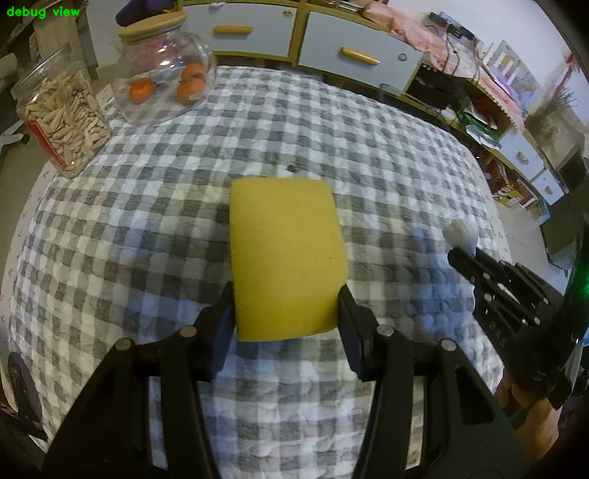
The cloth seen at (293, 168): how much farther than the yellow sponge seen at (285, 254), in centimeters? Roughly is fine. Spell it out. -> Eleven centimetres.
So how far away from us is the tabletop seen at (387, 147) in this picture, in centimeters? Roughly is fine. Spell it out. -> Twenty-six centimetres.
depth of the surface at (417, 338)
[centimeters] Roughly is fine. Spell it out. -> Sixteen centimetres.
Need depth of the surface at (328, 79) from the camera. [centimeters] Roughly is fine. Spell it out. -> Sixty-three centimetres.
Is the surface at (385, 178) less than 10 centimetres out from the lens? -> Nope.
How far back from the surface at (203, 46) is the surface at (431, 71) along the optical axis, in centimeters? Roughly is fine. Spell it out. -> Thirty-two centimetres.
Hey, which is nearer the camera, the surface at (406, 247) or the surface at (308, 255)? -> The surface at (308, 255).
